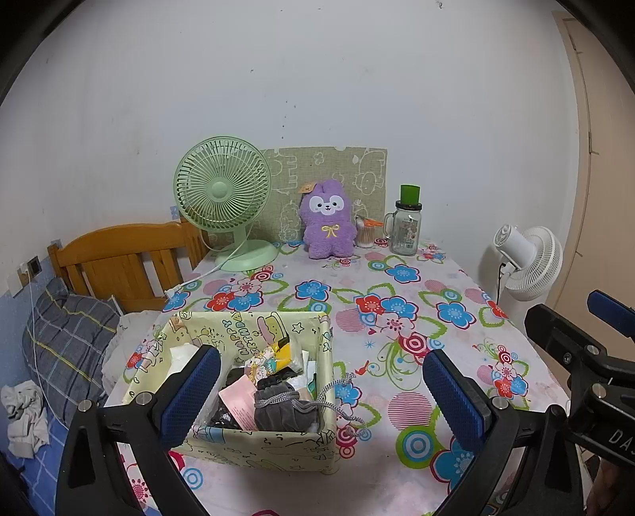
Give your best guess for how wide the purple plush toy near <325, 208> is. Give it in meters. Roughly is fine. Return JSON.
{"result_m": 0.12}

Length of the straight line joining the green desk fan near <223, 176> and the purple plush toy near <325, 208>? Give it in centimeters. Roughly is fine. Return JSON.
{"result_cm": 28}

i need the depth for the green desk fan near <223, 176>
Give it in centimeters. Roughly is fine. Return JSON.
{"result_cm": 44}

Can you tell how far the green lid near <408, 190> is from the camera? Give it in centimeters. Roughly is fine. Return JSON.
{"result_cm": 57}

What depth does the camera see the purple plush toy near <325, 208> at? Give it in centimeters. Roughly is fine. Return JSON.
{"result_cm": 62}

